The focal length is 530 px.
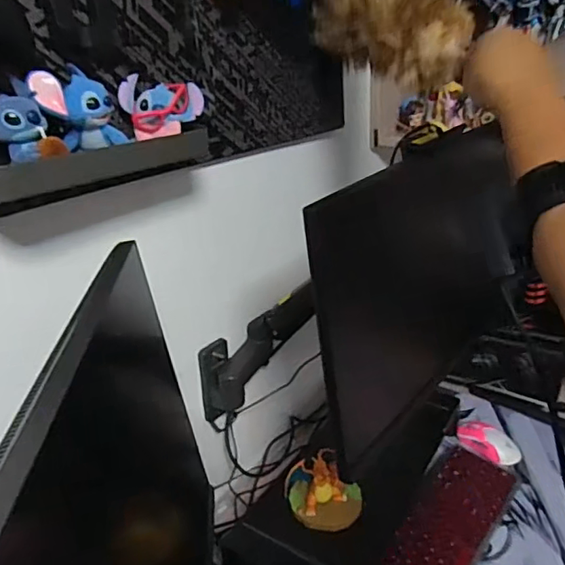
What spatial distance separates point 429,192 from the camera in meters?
0.710

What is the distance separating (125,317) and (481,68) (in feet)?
1.368

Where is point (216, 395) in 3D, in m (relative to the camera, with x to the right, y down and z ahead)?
(-0.109, 0.184, 0.872)

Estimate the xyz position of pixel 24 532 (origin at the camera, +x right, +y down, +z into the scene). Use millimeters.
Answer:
(-322, 312, 667)

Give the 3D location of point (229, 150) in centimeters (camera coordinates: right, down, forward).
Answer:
(-8.0, -19.9, 79.0)

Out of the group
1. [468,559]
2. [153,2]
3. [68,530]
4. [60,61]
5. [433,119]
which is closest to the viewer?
[60,61]

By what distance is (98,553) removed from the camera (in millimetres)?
705

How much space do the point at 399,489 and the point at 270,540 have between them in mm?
240

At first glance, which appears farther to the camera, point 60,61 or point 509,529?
point 509,529

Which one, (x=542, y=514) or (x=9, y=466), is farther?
(x=542, y=514)

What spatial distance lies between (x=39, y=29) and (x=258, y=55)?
1.142ft

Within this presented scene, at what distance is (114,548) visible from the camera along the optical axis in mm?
715

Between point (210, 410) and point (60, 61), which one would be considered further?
point (210, 410)

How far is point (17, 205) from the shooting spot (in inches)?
21.72

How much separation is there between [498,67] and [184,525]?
0.693m

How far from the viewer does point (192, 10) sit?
2.184ft

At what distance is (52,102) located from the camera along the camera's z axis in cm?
49.0

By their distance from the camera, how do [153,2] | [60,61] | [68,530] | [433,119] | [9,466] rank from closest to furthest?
[9,466]
[60,61]
[153,2]
[68,530]
[433,119]

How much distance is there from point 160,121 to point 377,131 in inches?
26.69

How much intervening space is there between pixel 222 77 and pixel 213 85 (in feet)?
0.066

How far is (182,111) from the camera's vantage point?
23.84 inches

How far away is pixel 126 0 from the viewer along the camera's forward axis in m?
0.603

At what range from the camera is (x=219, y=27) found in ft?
2.365
